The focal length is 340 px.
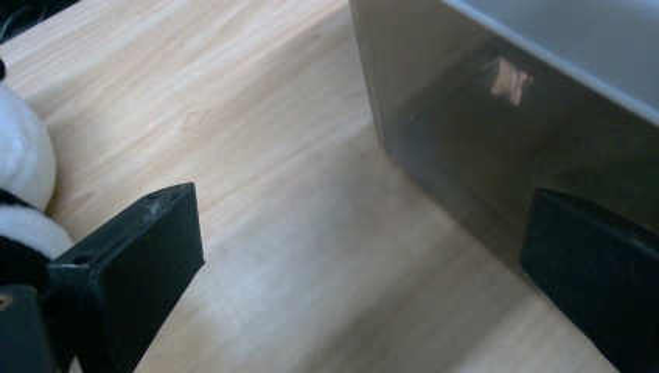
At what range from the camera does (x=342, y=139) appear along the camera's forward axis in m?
0.191

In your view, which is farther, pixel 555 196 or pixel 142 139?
pixel 142 139

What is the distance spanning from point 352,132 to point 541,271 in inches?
5.06

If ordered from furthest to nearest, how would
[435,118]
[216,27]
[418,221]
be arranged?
1. [216,27]
2. [418,221]
3. [435,118]

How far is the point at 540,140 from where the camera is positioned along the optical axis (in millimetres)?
81

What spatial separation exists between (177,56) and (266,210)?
145 millimetres

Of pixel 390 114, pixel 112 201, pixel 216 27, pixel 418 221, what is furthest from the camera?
pixel 216 27

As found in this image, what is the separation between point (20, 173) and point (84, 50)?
0.501ft

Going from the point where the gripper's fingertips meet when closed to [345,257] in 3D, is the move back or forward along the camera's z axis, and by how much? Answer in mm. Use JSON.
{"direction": "forward", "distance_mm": 48}

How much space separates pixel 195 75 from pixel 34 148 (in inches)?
4.05

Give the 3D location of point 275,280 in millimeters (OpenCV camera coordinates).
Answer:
(-26, 45, 162)

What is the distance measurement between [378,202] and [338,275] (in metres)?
0.042

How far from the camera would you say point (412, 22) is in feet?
0.293

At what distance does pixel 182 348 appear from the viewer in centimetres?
15.5

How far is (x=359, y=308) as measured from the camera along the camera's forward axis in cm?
15.1

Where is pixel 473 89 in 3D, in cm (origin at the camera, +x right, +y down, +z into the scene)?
(3.7, -2.5, 8.8)

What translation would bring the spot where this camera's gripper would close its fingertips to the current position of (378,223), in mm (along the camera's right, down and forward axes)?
(15, 10, 53)

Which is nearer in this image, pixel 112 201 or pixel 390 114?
pixel 390 114

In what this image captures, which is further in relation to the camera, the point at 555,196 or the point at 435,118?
the point at 435,118

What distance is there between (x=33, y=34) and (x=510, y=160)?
37.2 centimetres

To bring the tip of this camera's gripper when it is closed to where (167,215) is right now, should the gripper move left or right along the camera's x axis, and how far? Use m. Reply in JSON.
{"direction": "left", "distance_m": 0.045}

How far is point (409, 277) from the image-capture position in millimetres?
154

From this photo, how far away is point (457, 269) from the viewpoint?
15.2 cm

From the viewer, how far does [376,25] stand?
0.334 ft

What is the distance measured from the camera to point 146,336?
66 mm

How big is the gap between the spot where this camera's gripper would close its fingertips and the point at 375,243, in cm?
5.4

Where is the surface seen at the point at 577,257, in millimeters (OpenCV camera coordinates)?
(53, 15, 72)
